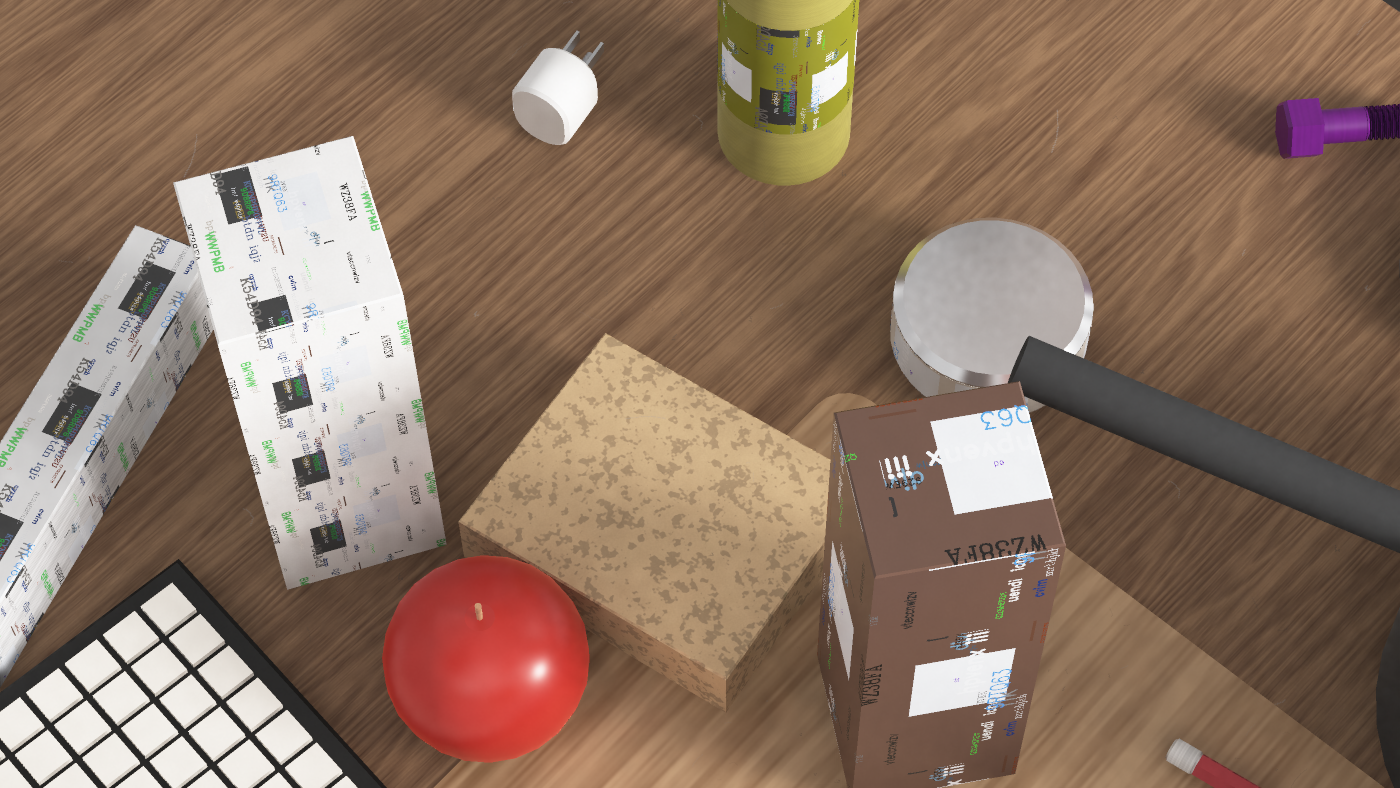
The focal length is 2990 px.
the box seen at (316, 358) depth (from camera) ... 109 cm.
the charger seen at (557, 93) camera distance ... 132 cm.
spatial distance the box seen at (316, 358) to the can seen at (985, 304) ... 31 cm.
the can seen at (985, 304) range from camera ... 127 cm.
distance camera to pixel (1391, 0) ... 255 cm.
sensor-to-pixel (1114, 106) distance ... 136 cm.
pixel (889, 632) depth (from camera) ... 105 cm.
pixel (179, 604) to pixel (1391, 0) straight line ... 161 cm.
